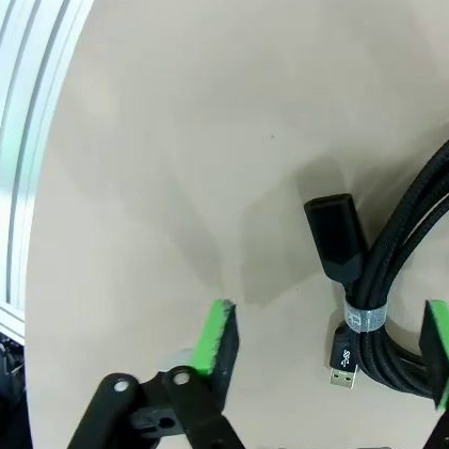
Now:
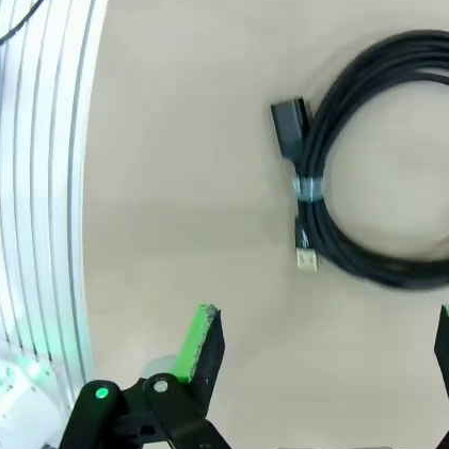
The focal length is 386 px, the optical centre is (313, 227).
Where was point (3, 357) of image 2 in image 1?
out of view
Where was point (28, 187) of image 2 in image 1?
out of view
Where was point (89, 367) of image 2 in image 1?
[33, 150]
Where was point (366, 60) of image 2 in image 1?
moved
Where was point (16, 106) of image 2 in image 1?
out of view
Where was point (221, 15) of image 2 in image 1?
out of view
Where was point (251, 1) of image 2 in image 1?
out of view
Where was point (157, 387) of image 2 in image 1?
on the gripper
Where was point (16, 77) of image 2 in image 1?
out of view
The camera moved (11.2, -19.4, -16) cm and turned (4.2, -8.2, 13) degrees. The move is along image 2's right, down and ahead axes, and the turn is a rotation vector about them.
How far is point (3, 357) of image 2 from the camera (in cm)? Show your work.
Match in image 1: out of view, so can't triangulate
Depth ≈ 44.3 cm
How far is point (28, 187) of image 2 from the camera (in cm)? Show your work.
Match in image 1: out of view, so can't triangulate
Depth ≈ 36.7 cm
